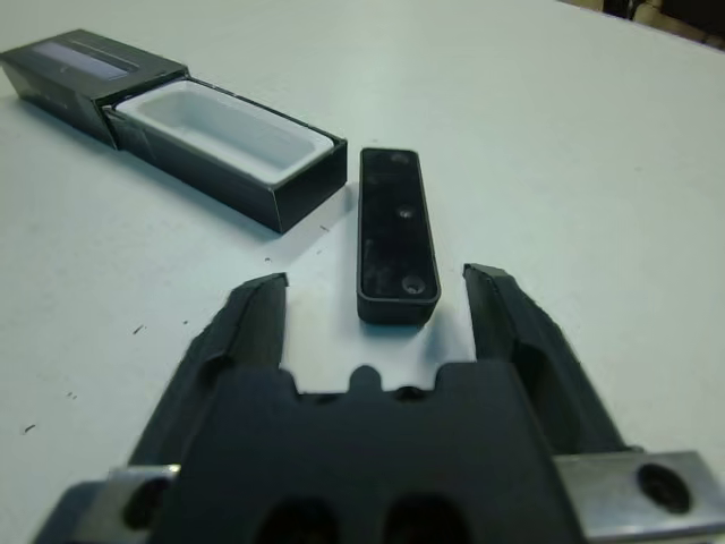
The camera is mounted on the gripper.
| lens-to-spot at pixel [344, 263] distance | 13.1 cm |
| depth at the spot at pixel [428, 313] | 10.9 cm |
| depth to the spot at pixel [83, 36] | 19.3 cm |
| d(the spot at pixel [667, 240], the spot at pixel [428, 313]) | 13.1 cm |
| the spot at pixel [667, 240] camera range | 15.4 cm |
